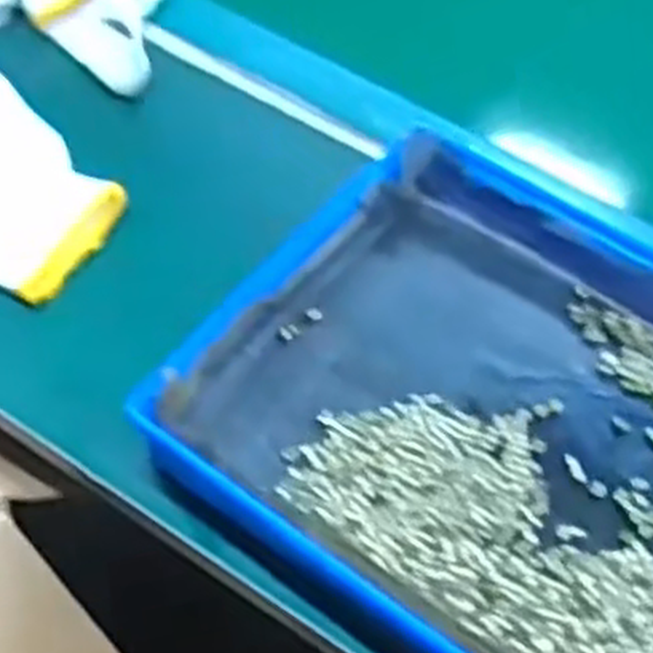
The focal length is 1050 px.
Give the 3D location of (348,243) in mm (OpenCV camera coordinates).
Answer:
(11, -42, 535)

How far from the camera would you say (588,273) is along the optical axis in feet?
1.784

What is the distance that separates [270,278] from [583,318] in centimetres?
15.9

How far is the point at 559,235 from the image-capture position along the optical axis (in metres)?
0.546

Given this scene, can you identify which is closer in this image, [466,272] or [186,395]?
[186,395]

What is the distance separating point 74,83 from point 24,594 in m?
0.305

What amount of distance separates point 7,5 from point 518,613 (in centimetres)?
45.9

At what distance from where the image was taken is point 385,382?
517mm

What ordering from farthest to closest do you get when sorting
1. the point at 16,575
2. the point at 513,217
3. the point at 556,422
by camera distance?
1. the point at 513,217
2. the point at 556,422
3. the point at 16,575

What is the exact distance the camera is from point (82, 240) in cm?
54.3

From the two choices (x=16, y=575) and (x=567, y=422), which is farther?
(x=567, y=422)

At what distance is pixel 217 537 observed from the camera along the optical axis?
46.4 centimetres

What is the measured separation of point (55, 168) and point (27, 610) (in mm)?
250

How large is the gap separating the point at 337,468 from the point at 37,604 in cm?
14.9

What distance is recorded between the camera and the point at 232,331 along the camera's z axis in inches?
19.64

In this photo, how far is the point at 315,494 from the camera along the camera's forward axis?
0.464 meters

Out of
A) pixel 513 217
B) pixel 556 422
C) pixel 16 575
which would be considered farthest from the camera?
pixel 513 217

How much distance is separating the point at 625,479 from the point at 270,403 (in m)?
0.166

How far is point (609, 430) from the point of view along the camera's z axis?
50.0 centimetres

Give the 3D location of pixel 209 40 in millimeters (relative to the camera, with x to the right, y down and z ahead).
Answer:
(-73, -178, 659)

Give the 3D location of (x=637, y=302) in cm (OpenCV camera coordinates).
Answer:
(15.5, -1.2, 53.7)

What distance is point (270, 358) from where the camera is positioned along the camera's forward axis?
0.510 m

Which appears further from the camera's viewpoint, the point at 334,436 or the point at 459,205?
the point at 459,205
